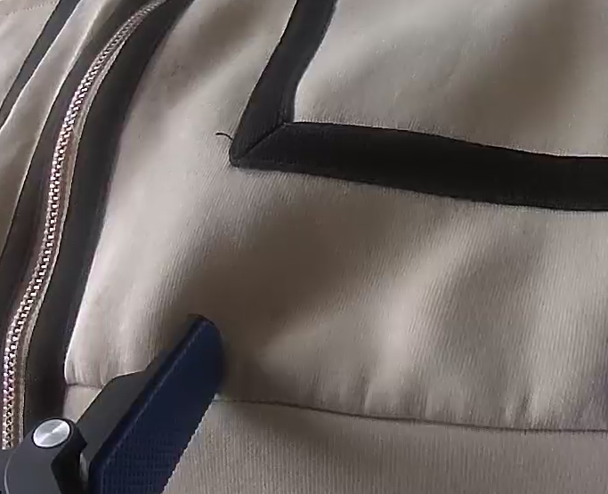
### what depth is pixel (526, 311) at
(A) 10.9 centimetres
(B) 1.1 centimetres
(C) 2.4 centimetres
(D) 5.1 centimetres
(A)

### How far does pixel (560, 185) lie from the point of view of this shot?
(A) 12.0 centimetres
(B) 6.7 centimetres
(A)

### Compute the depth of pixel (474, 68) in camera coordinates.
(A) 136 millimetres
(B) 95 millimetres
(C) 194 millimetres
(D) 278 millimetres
(A)

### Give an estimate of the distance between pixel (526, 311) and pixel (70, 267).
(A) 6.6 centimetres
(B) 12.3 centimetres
(B)

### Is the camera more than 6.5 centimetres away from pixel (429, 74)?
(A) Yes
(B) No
(A)

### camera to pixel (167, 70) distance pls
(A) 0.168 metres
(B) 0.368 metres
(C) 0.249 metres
(A)

